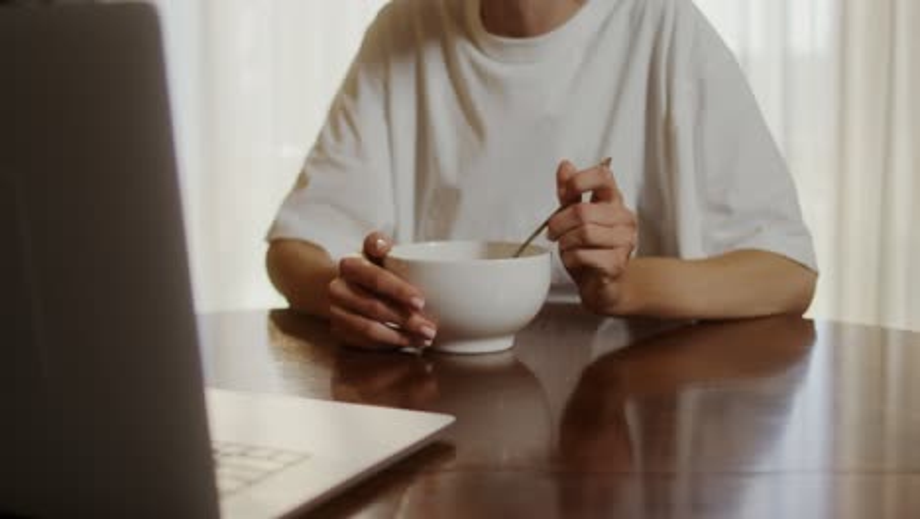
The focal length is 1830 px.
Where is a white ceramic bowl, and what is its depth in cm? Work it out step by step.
Position in the image: (474, 289)
Endpoints: (384, 264), (541, 305)
Size in the image = √((541 - 384)² + (305 - 264)²) = 162 px
Real size ≈ 14.5 cm
Depth = focal length · real size / size in the image = 1830 · 14.5 / 162 = 163.8 cm
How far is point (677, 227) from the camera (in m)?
2.015
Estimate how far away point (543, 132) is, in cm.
208.3
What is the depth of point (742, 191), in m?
1.966
